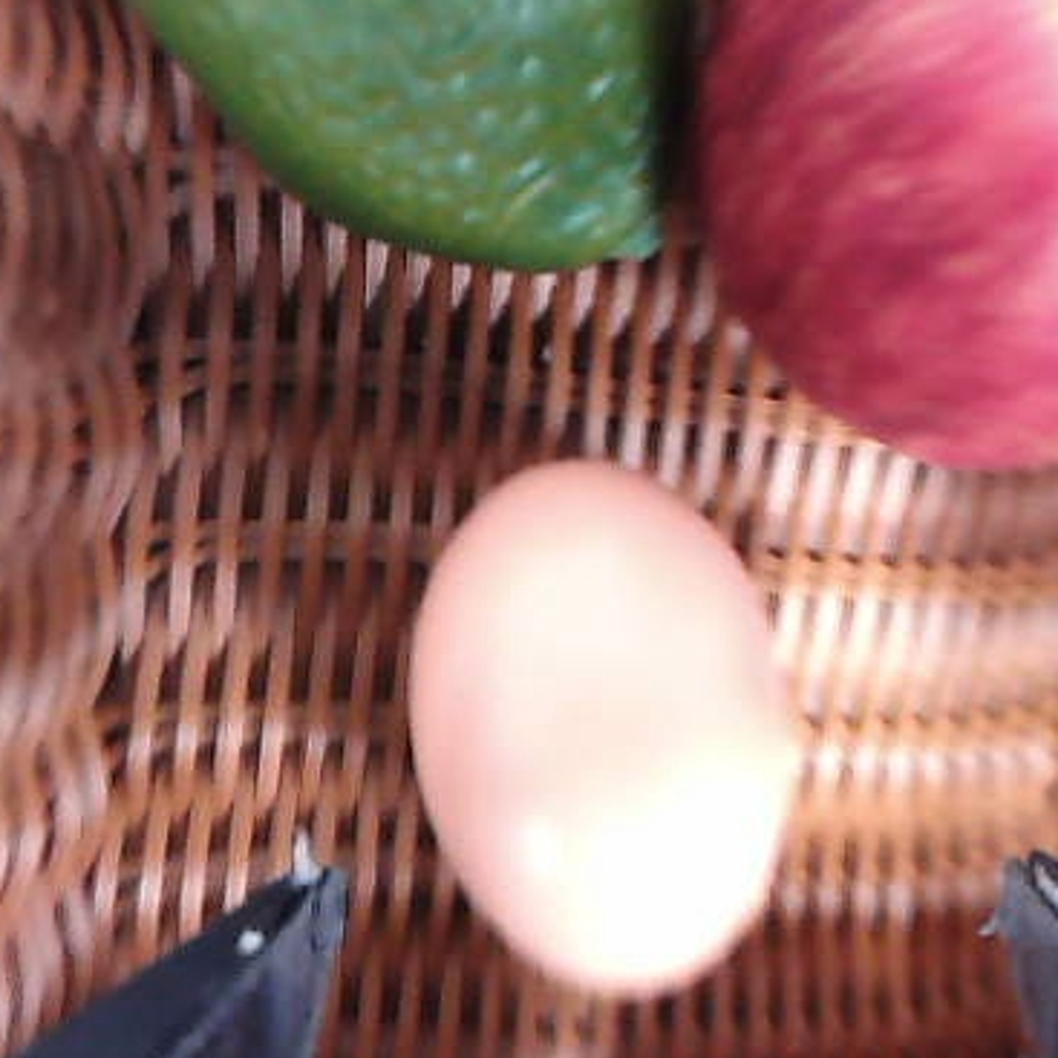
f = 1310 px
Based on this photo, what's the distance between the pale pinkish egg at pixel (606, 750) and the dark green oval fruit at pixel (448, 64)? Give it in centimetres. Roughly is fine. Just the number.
7

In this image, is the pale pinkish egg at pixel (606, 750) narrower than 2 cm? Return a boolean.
false

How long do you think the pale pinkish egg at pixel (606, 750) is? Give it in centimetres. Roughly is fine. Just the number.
6

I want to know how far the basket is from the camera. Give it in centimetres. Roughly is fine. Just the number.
16

